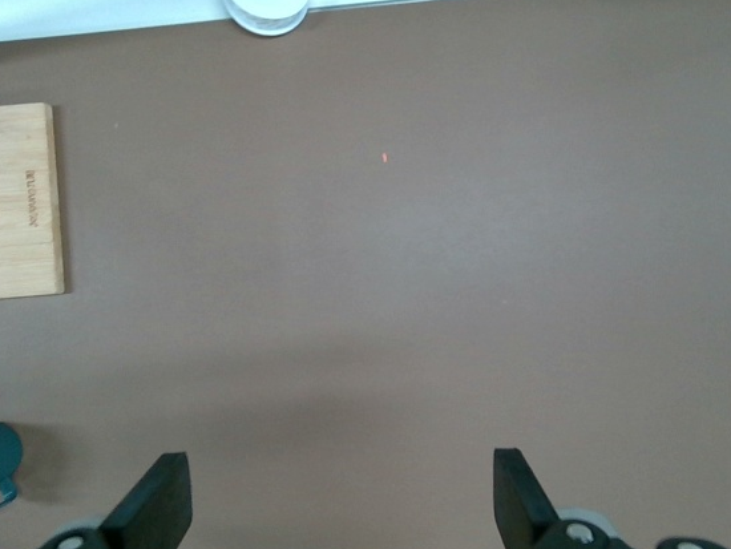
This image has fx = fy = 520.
The surface at 69,51 has a depth from the camera of 26 inches.
The distance between the camera and the surface at 68,374 comes out to 26 inches.
Looking at the surface at 717,480 and the surface at 133,515, the one further back is the surface at 717,480.
The camera sees the surface at 189,116 at a depth of 25 inches.
The camera is separated from the surface at 456,342 by 25 inches.
Straight-line distance, the surface at 456,342 to the surface at 69,51: 24 inches.
